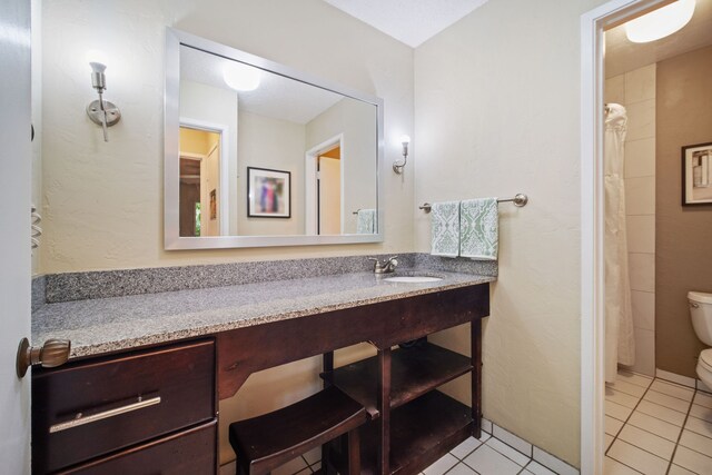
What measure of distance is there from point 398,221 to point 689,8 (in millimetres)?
1845

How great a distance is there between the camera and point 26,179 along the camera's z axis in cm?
53

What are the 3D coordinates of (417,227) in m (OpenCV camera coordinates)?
(0.42, -0.07, 2.04)

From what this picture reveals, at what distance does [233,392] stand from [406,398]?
0.78 m

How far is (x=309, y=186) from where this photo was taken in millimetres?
1611

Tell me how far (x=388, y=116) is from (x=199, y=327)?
166 centimetres

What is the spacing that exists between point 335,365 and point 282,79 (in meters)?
1.54

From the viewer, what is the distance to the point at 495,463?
1445mm

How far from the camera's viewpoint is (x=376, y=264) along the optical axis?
5.71 feet

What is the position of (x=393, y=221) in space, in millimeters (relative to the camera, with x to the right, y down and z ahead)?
(243, -102, 1957)

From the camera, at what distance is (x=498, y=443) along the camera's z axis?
1.58 meters

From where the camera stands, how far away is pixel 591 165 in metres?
1.27

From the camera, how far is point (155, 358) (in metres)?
0.72

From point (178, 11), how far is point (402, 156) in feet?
4.38

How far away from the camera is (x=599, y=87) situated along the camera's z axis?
128 cm

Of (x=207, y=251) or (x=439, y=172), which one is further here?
(x=439, y=172)

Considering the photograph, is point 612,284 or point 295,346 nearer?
point 295,346

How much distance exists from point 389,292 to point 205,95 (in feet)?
3.80

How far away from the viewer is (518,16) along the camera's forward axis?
1527mm

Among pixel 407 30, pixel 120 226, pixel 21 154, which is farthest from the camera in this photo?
pixel 407 30

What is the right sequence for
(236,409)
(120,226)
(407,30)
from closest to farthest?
(120,226) < (236,409) < (407,30)

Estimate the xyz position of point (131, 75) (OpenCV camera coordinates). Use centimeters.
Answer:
(-86, -62, 115)

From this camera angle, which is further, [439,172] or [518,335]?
[439,172]
